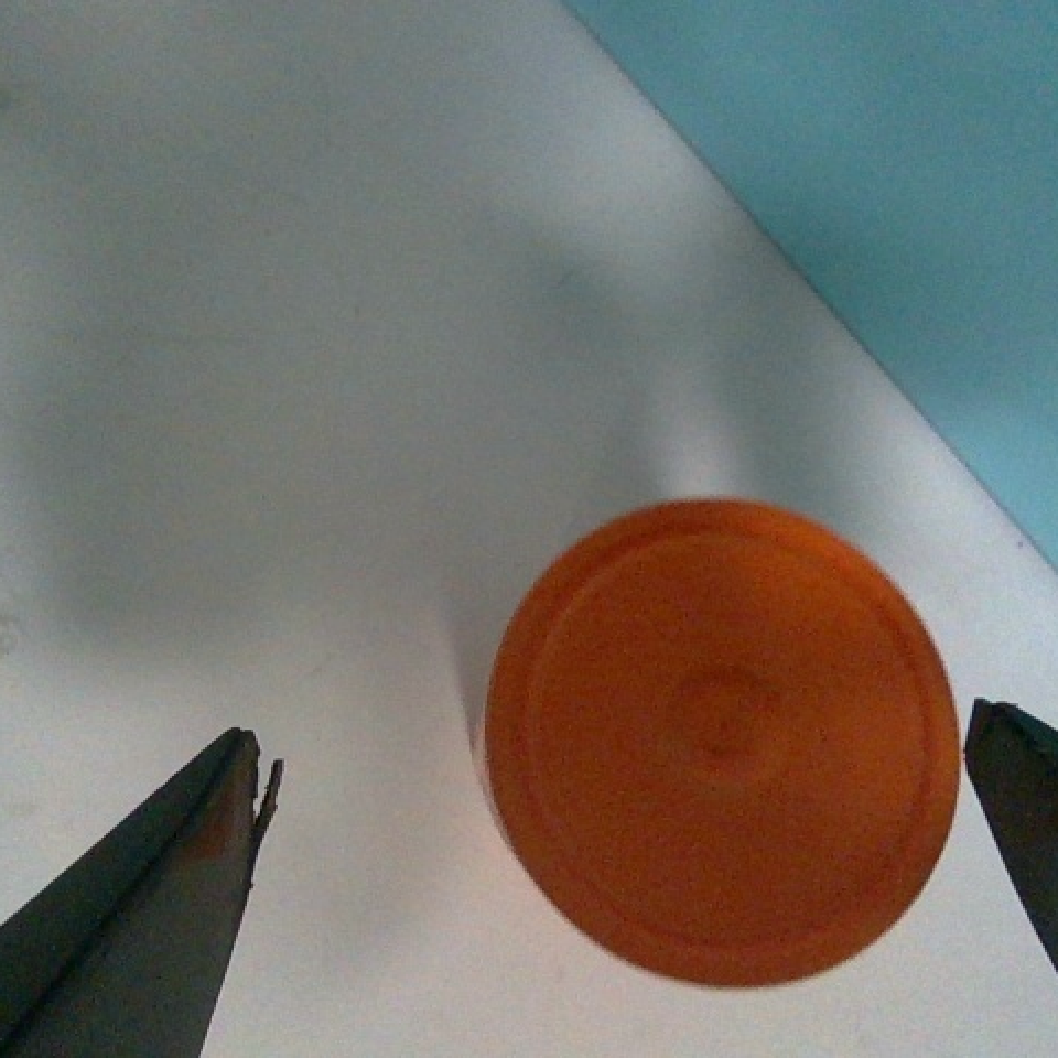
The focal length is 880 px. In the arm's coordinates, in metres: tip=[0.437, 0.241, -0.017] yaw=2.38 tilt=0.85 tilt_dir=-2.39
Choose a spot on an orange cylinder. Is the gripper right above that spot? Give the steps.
Orange cylinder: pixel (721, 761)
Going straight down, the gripper lands at: (577, 736)
Offset right in the image ≈ 0.012 m
Offset up in the image ≈ -0.004 m
Image right, in the arm's axes = (cos(yaw), sin(yaw)) = (cos(2.38), sin(2.38)) = (-0.724, 0.690)
Image up, in the arm's axes = (-sin(yaw), cos(yaw)) = (-0.690, -0.724)
Move = offset right × image right + offset up × image up = 0.012 × (-0.724, 0.690) + (-0.004) × (-0.690, -0.724) = (-0.006, 0.011) m
Goal = tip + move = (0.437, 0.241) + (-0.006, 0.011) = (0.431, 0.252) m
Length of the move = √((-0.006)² + 0.011²) = 0.013 m
Lined up (within 0.02 m)? 0.013 < 0.02, so yes
